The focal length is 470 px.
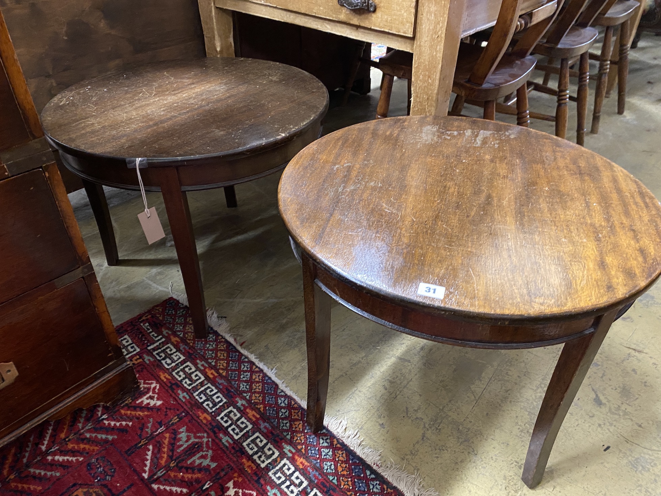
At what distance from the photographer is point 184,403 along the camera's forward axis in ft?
4.23

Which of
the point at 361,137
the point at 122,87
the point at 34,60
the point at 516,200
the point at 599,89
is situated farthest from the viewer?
the point at 599,89

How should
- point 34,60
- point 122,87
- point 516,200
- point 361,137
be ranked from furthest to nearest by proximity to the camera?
point 34,60
point 122,87
point 361,137
point 516,200

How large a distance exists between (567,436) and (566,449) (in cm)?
4

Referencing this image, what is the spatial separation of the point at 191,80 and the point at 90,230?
2.88ft

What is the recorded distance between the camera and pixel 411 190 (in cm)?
95

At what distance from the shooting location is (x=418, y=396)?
1321mm

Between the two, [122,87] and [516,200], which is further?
[122,87]

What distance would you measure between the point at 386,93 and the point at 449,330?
131 cm

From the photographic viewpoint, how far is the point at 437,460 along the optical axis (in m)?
1.16

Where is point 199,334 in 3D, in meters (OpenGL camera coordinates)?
(-0.42, -0.27, -1.48)

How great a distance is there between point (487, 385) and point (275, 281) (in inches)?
31.8

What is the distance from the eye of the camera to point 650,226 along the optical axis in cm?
84

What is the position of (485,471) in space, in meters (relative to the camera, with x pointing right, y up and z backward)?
(0.38, -0.55, -1.14)

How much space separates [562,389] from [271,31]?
221cm

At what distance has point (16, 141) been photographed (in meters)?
0.87

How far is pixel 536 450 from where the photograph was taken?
3.38 feet

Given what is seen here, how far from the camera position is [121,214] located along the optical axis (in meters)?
2.08

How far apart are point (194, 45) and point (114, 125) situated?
43.1 inches

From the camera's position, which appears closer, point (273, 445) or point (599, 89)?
point (273, 445)

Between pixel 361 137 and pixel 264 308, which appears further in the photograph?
pixel 264 308

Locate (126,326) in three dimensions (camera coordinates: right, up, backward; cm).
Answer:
(-67, -26, -153)

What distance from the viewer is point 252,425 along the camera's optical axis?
1.23 m
